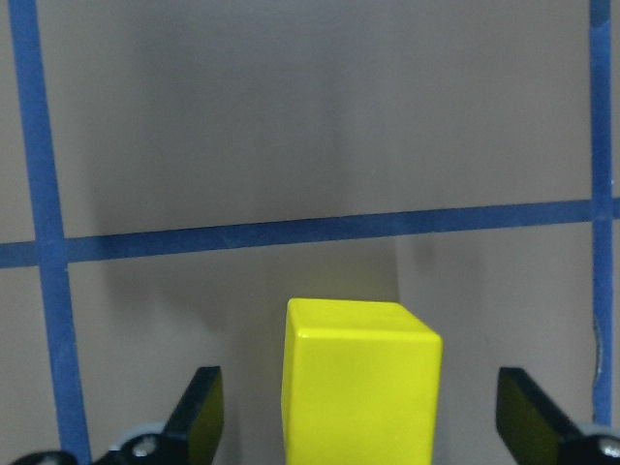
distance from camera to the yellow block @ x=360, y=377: 6.2 inches.
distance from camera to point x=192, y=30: 7.2 inches.
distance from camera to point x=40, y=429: 7.7 inches.
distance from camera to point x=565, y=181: 8.2 inches.
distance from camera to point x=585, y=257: 8.4 inches.
